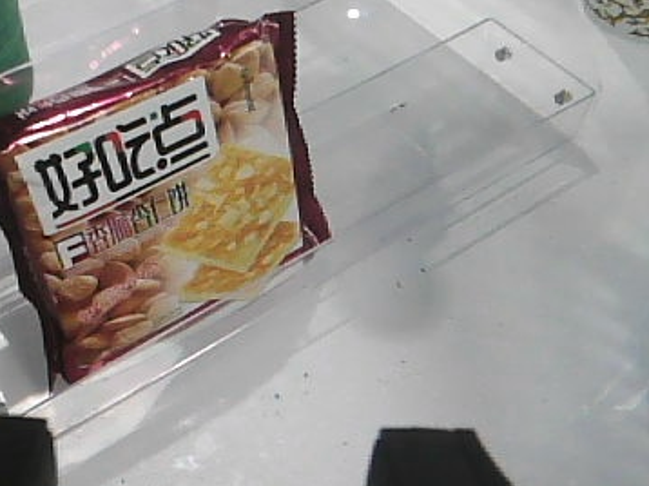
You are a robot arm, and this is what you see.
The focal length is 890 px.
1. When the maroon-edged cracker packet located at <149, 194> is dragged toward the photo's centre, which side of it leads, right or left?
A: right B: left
A
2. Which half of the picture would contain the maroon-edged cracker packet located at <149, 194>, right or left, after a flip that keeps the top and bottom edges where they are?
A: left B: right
B
